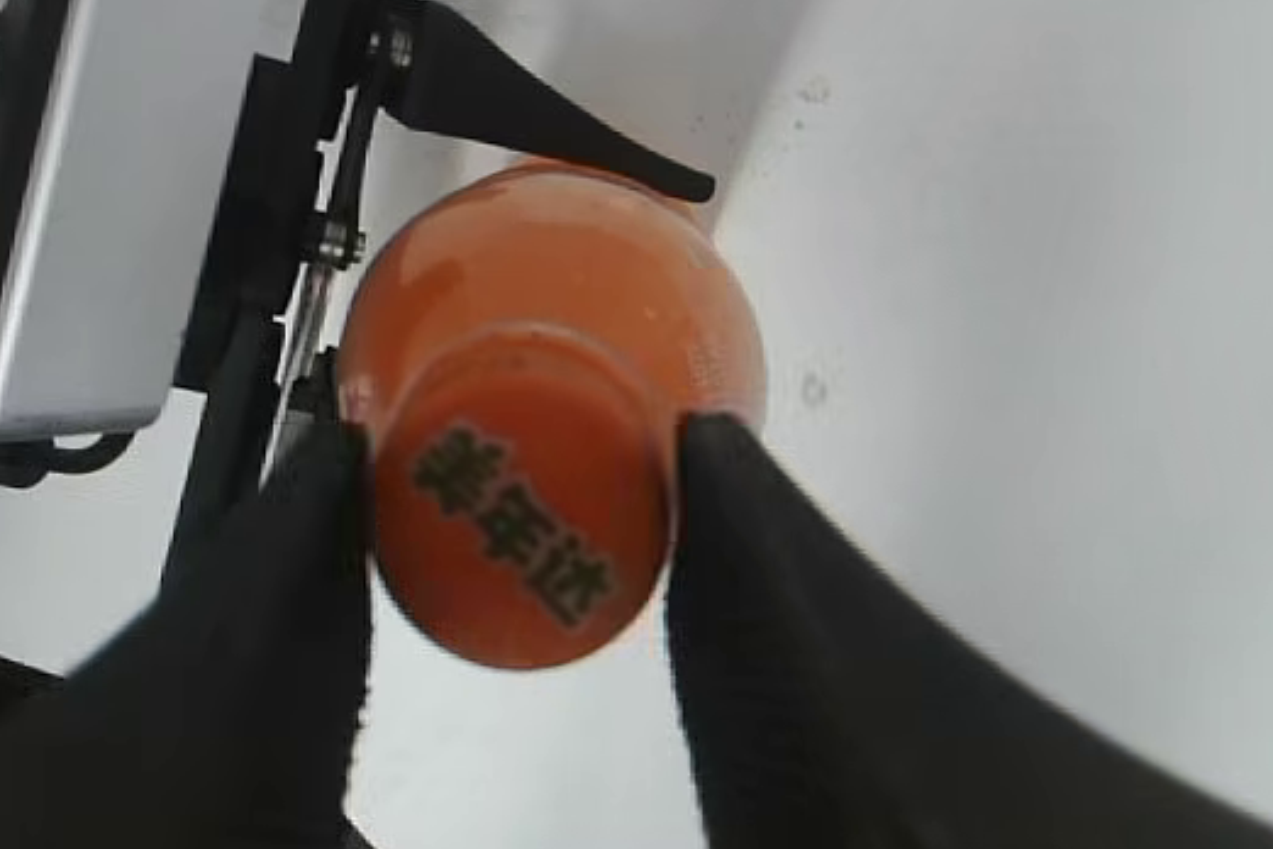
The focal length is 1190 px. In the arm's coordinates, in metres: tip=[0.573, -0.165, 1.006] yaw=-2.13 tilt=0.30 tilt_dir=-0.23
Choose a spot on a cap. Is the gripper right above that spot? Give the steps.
Cap: pixel (520, 540)
Going straight down, the gripper lands at: (525, 514)
Gap right in the picture ≈ 0.000 m
Gap up in the picture ≈ 0.001 m
Picture right, in the arm's axes = (cos(yaw), sin(yaw)) = (cos(-2.13), sin(-2.13)) = (-0.531, -0.848)
Picture up, in the arm's axes = (-sin(yaw), cos(yaw)) = (0.848, -0.531)
Move = gap right * picture right + gap up * picture up = 0.000 * (-0.531, -0.848) + 0.001 * (0.848, -0.531) = (0.001, -0.001) m
Goal = tip + move = (0.573, -0.165) + (0.001, -0.001) = (0.574, -0.166) m
Length of the move = sqrt(0.001^2 + (-0.001)^2) = 0.001 m
Lined up (within 0.02 m)? 0.001 < 0.02, so yes
